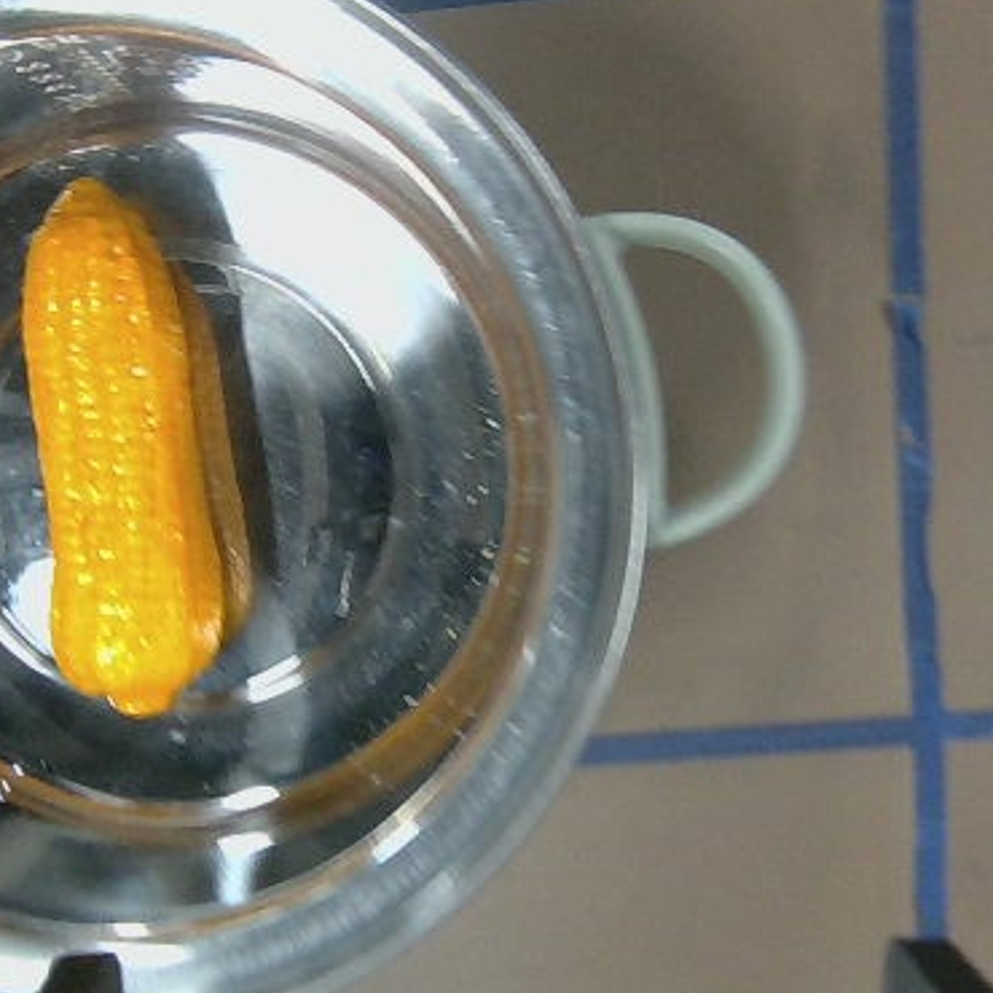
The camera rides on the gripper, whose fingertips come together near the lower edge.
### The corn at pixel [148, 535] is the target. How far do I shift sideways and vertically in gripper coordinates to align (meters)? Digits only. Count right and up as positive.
[-0.077, 0.041]

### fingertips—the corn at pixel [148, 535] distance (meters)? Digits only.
0.182

